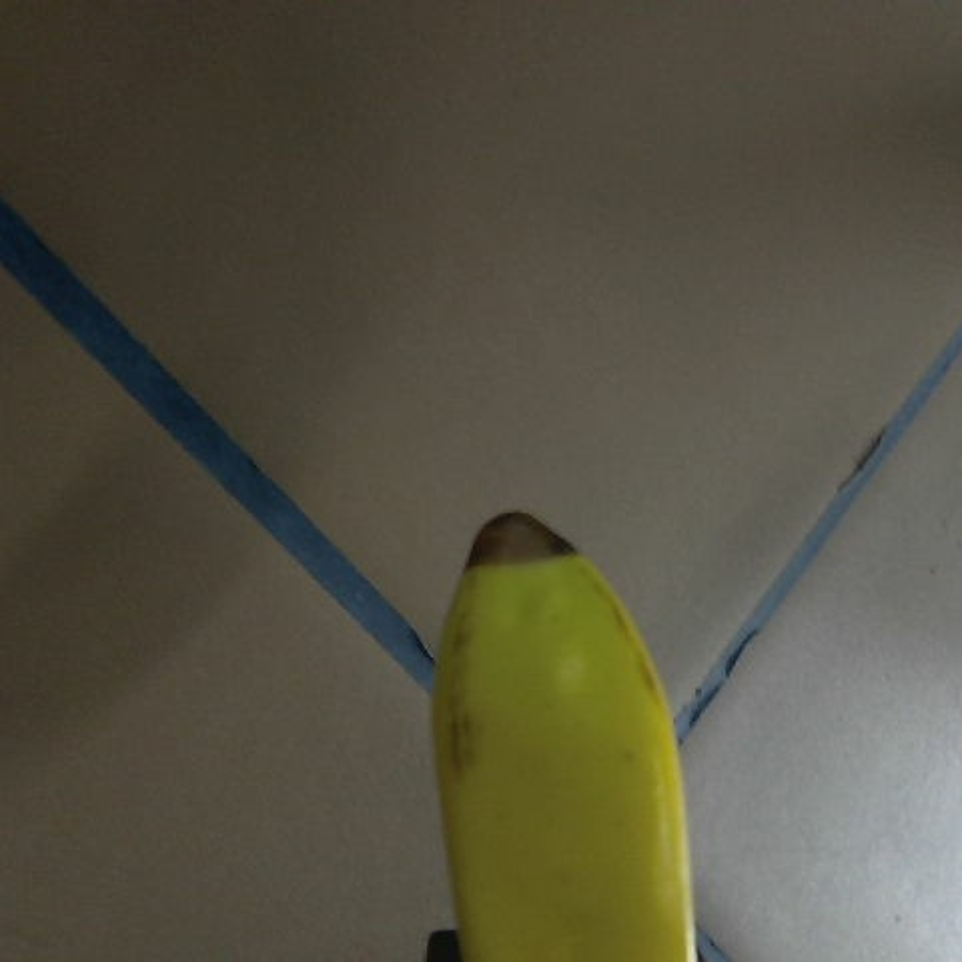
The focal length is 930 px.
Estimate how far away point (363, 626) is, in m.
0.223
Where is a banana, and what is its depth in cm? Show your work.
Position in the image: (558, 760)
Edge pixels: (436, 753), (671, 730)
Size in pixels = sqrt((671 - 436)^2 + (753 - 730)^2) = 236 px
Physical size ≈ 2.6 cm
Depth = focal length * physical size / size in pixels = 930 * 2.6 / 236 = 10.2 cm
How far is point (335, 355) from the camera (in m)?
0.225
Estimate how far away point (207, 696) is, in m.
0.209
